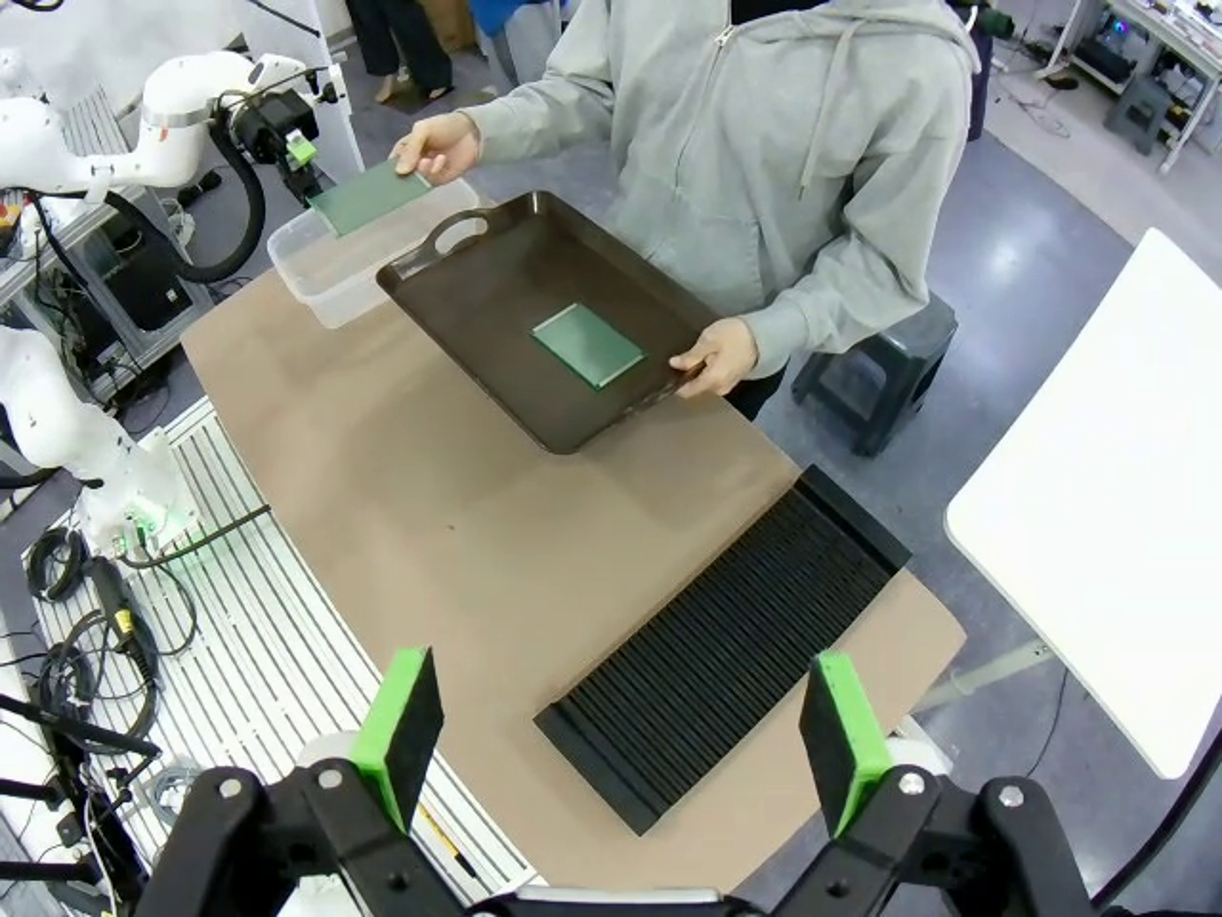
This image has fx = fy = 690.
Width-wise, the black slotted rack comes in at 178 millimetres.
